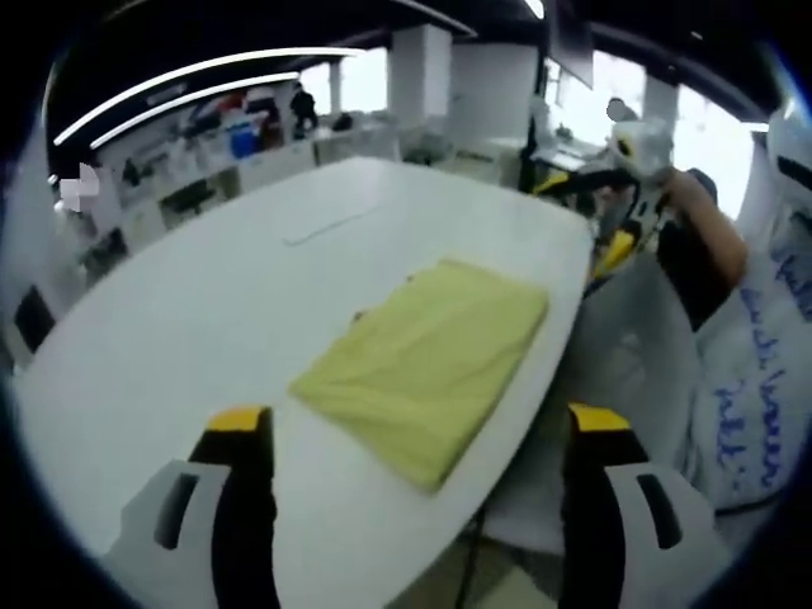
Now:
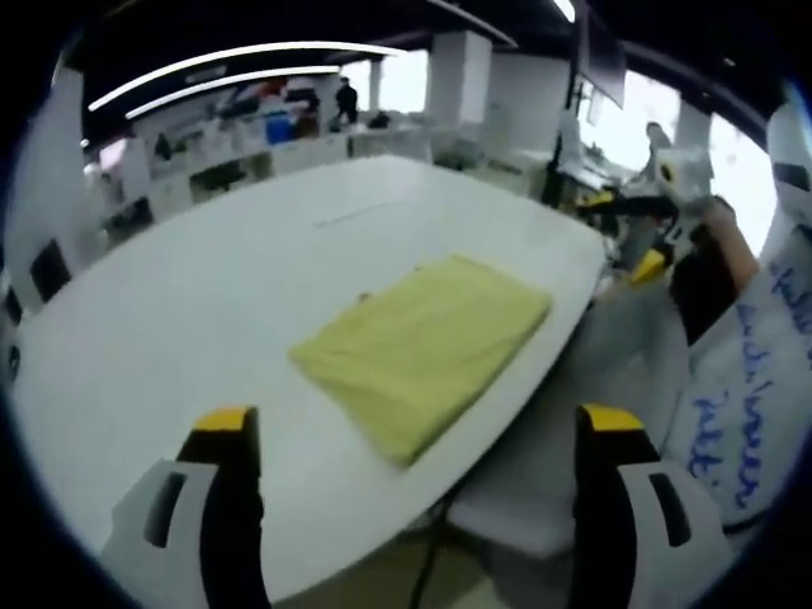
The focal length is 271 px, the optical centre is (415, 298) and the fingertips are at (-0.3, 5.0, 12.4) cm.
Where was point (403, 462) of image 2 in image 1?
[430, 487]
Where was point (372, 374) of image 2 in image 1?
[382, 401]
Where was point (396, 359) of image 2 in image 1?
[404, 381]
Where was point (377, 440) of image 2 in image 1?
[399, 469]
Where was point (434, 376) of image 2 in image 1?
[446, 394]
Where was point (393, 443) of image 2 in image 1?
[417, 469]
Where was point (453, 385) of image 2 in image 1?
[466, 401]
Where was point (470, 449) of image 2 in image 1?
[493, 465]
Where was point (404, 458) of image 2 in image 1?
[431, 483]
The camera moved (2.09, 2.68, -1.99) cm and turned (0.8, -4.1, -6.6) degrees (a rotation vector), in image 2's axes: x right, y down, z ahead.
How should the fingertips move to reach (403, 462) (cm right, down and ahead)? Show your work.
Match in image 1: (430, 487)
Lens distortion: too large to triangulate
Depth ≈ 23.5 cm
Right of the camera ≈ -1.2 cm
Down from the camera ≈ 16.4 cm
Offset = (right, down, depth) - fingertips = (-1.2, 16.4, 23.5) - (-0.3, 5.0, 12.4) = (-0.9, 11.4, 11.1) cm
Between the fingers? no
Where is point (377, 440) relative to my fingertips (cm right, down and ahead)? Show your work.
Match in image 1: (399, 469)
Lens distortion: too large to triangulate
Depth ≈ 24.9 cm
Right of the camera ≈ -3.9 cm
Down from the camera ≈ 14.6 cm
Offset = (right, down, depth) - fingertips = (-3.9, 14.6, 24.9) - (-0.3, 5.0, 12.4) = (-3.6, 9.6, 12.5) cm
Between the fingers? no
